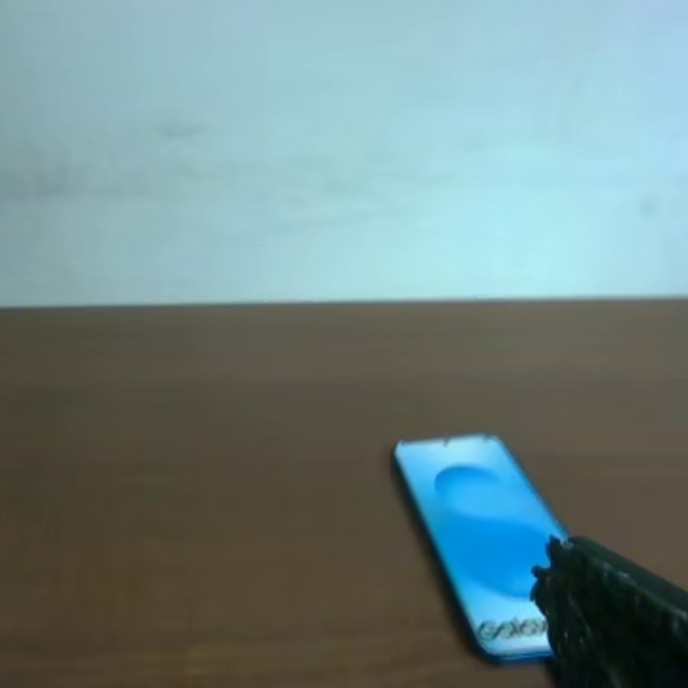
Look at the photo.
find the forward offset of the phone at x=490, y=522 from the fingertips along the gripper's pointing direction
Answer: 20.1 cm
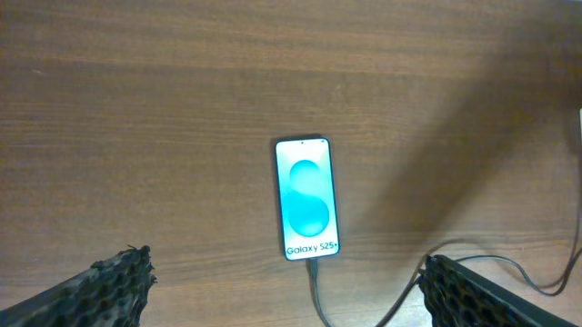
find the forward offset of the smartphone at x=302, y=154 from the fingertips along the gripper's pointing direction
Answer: 29.1 cm
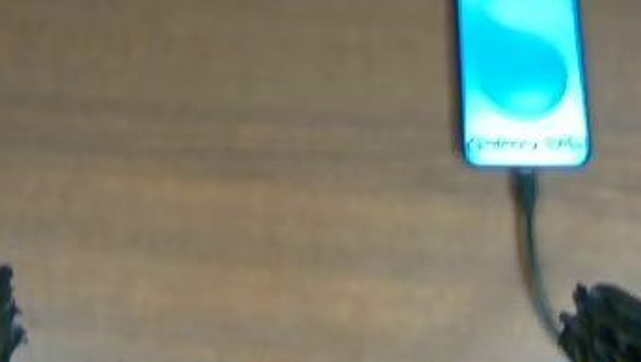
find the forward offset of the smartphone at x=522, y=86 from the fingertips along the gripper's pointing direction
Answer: 25.9 cm
